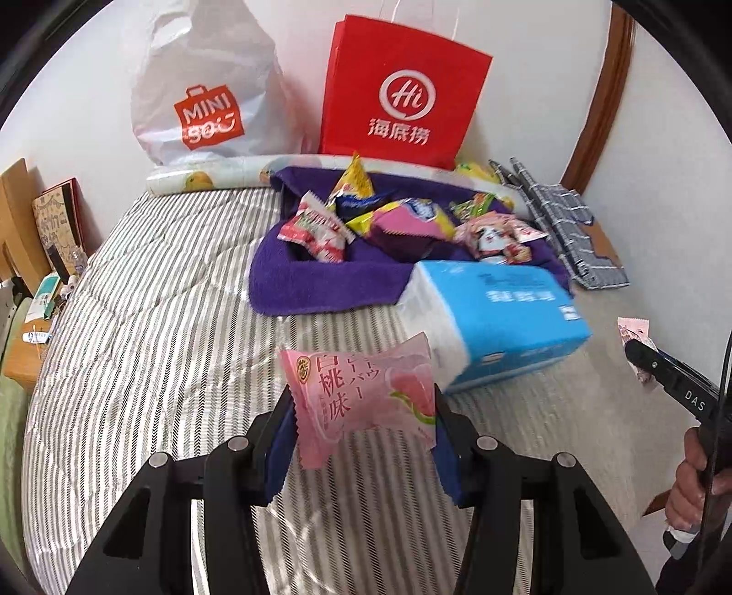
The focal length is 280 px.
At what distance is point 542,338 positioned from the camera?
171 mm

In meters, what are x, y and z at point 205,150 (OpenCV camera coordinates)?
(-0.218, -0.233, 0.296)

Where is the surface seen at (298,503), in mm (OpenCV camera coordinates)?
(-36, 104, 131)

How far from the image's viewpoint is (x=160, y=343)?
0.18 metres

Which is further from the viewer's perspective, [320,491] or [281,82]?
[281,82]

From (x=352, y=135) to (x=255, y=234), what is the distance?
232 millimetres

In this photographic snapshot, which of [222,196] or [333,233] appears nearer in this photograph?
[333,233]

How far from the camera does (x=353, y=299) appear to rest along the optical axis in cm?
21.9

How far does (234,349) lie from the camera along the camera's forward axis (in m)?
0.19

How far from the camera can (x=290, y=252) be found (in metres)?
0.21

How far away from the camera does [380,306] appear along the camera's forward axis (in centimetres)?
23.9

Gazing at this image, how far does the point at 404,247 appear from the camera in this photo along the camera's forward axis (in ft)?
0.81

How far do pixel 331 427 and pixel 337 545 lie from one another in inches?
3.30

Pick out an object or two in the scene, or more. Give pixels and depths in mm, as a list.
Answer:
- peach snack (361, 396): 107 mm
- purple towel (320, 278): 205 mm

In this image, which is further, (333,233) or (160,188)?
(160,188)

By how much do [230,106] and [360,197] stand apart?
9.05 inches

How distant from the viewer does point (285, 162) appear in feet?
1.06

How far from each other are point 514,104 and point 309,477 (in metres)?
0.74
